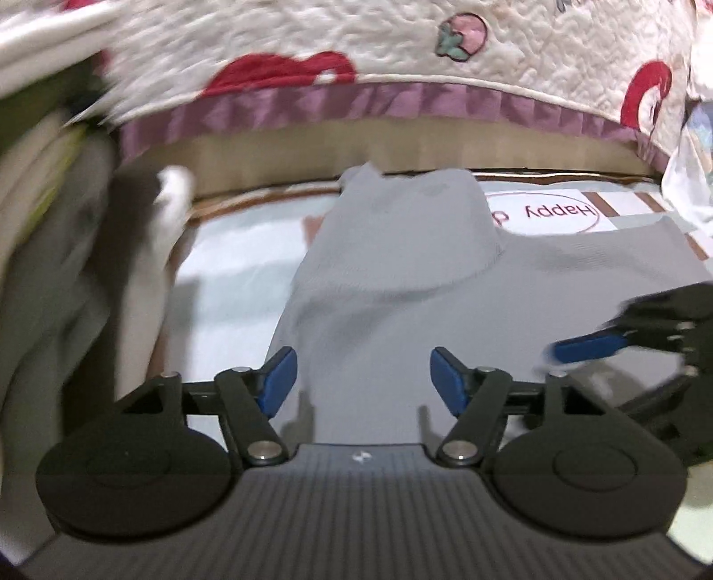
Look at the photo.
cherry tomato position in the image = Not visible
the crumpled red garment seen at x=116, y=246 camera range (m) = Crumpled red garment not visible
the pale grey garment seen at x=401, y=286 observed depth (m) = 0.268
